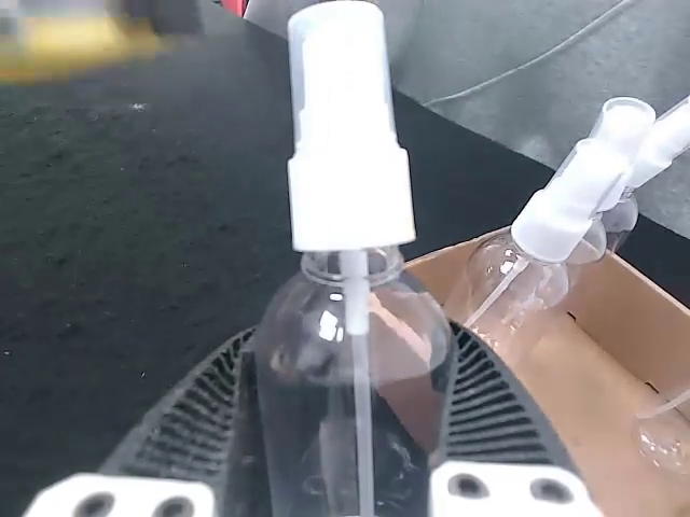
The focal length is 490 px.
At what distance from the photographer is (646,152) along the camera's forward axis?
0.699 ft

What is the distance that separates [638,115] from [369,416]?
143 millimetres

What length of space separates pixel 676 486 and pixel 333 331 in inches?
8.75

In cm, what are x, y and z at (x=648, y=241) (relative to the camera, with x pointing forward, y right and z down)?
(36.7, 23.1, -0.9)

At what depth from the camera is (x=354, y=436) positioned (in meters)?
0.108

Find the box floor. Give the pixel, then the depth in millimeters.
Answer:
(582,354), 276 millimeters

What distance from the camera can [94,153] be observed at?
1.100 feet

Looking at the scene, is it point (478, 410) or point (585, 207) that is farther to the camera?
point (585, 207)

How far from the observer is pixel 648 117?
16.9 cm

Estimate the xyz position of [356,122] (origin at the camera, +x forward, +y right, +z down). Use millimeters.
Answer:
(97, 3, -26)

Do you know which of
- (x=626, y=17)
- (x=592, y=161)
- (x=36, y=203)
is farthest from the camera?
(x=626, y=17)

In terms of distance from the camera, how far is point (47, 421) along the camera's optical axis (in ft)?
0.673

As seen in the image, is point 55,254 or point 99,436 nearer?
point 99,436

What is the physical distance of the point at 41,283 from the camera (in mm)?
253

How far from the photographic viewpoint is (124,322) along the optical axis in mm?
244

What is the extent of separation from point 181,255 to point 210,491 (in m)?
0.217

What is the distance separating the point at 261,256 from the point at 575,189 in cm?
18.0

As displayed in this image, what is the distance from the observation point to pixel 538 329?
0.199 m
